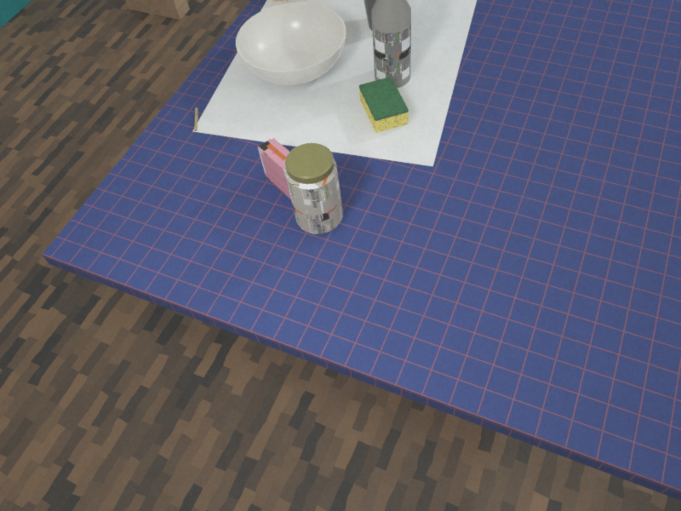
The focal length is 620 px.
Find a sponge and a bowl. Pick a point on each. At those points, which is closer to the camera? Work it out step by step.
Sponge: at (383, 104), depth ≈ 101.5 cm
Bowl: at (291, 43), depth ≈ 116.6 cm
Comparison: 101.5 < 116.6
Closer to the camera: sponge
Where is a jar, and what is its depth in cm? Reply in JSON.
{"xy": [314, 187], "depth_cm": 82.8}
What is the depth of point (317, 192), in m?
0.835
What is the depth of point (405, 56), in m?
1.038
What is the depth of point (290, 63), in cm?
114.1
